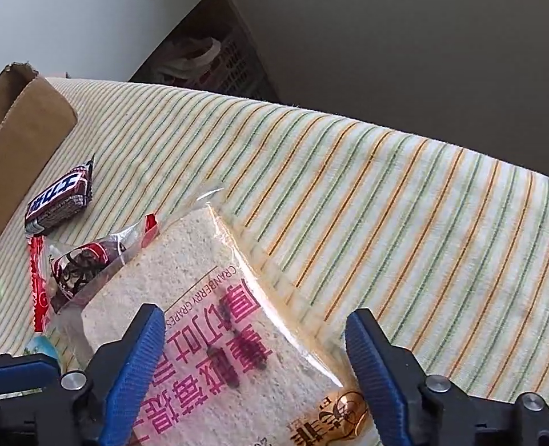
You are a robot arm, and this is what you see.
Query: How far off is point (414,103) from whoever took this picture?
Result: ~66.2 centimeters.
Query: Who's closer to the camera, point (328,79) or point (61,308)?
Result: Point (61,308).
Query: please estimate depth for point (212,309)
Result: ~11.2 centimeters.
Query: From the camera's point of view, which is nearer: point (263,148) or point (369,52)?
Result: Point (263,148).
